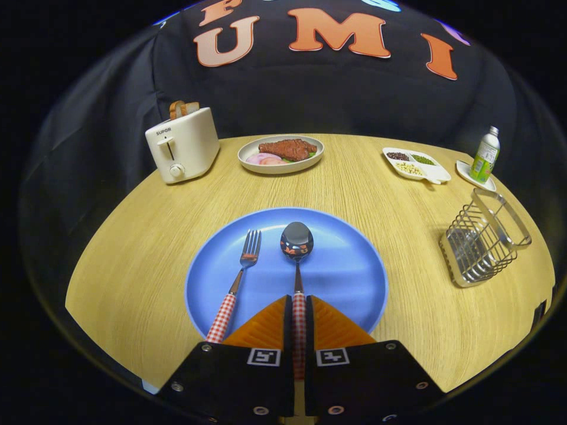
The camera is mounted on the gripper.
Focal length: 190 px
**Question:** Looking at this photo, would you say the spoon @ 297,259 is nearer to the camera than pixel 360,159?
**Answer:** yep

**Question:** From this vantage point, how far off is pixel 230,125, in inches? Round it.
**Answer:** 27

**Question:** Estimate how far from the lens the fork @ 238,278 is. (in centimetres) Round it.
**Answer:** 18

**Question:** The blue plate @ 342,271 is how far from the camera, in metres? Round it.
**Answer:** 0.19

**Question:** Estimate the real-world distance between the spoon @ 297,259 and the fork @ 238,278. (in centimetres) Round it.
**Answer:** 7

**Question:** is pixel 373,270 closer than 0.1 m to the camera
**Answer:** nope

